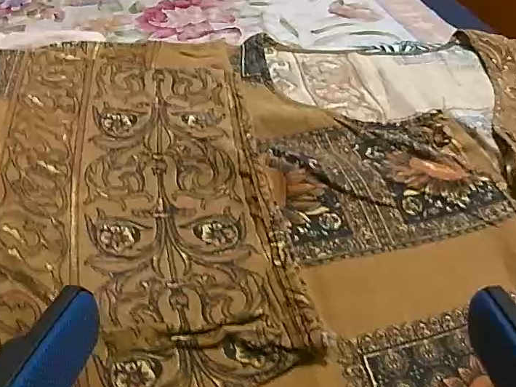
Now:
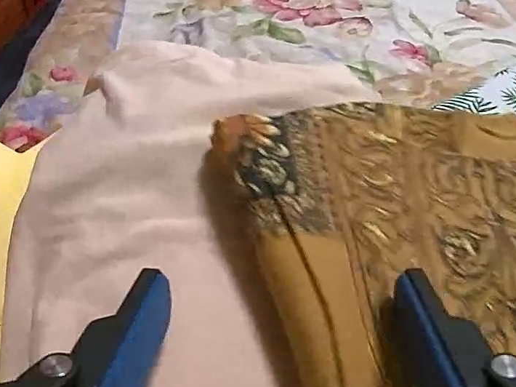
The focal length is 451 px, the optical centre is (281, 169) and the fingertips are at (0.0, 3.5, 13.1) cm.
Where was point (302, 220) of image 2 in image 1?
out of view
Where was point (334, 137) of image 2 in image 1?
[32, 58]
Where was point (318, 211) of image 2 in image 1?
out of view
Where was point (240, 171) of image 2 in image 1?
out of view
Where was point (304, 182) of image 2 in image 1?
out of view
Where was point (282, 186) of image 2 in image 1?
out of view
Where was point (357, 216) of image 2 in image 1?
[25, 92]
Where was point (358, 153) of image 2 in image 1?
[46, 64]
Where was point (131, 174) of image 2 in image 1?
out of view
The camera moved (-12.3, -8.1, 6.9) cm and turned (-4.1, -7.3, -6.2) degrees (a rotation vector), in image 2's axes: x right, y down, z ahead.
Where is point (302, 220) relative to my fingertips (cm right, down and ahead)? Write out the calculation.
Match in image 1: out of view, so can't triangulate
Depth: about 13.0 cm
Right of the camera = (x - centre x) * depth / focal length = (302 - 281) * 13.0 / 451 = 0.6 cm
Down from the camera = (y - centre y) * depth / focal length = (220 - 169) * 13.0 / 451 = 1.5 cm
Offset = (right, down, depth) - fingertips = (0.6, 1.5, 13.0) - (0.0, 3.5, 13.1) = (0.6, -2.0, -0.1) cm
Between the fingers? no
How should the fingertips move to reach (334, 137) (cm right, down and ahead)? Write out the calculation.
Match in image 1: (32, 58)
Lens distortion: too large to triangulate
Depth: about 16.4 cm
Right of the camera = (x - centre x) * depth / focal length = (334 - 281) * 16.4 / 451 = 1.9 cm
Down from the camera = (y - centre y) * depth / focal length = (137 - 169) * 16.4 / 451 = -1.2 cm
Offset = (right, down, depth) - fingertips = (1.9, -1.2, 16.4) - (0.0, 3.5, 13.1) = (1.9, -4.7, 3.3) cm
Between the fingers? no
